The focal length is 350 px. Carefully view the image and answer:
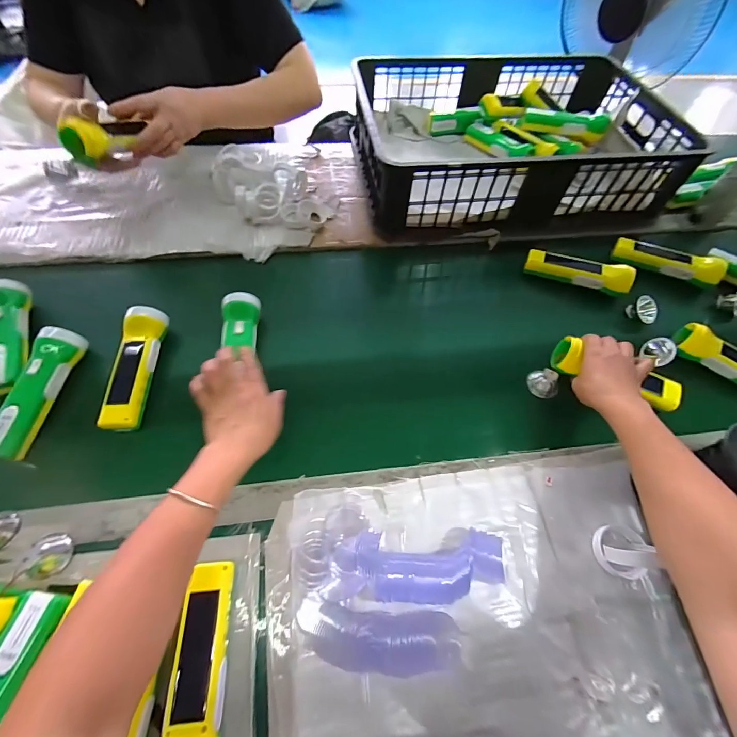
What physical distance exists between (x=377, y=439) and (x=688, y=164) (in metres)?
0.725

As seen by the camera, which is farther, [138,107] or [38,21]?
[38,21]

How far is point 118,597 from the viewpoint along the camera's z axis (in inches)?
9.85

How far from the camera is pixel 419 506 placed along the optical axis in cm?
41.6

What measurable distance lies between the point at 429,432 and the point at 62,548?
50.3cm

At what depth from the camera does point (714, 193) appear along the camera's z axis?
0.672 metres

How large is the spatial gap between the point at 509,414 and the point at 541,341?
0.171m

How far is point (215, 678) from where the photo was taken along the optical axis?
0.308 m

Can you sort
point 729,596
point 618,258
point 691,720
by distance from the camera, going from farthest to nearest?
1. point 618,258
2. point 691,720
3. point 729,596

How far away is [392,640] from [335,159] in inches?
33.81

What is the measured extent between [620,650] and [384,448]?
0.380 meters

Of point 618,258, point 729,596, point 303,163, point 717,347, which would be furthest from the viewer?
point 303,163

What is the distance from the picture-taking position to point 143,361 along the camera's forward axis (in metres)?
0.473

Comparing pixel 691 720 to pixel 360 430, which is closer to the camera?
pixel 691 720

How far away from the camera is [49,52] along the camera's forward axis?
681mm

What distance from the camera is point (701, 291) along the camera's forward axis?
61.9 centimetres

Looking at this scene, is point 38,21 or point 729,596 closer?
point 729,596

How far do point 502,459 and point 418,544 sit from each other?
15.0 centimetres

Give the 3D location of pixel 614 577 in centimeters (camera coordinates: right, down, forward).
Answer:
(26.8, 22.8, 38.3)

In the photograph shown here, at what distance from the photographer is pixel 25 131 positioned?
3.160ft

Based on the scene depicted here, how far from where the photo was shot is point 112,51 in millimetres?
677

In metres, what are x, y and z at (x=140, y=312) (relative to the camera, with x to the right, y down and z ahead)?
(-0.326, -0.080, 0.503)

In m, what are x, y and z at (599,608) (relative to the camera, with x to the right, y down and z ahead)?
(0.244, 0.254, 0.372)
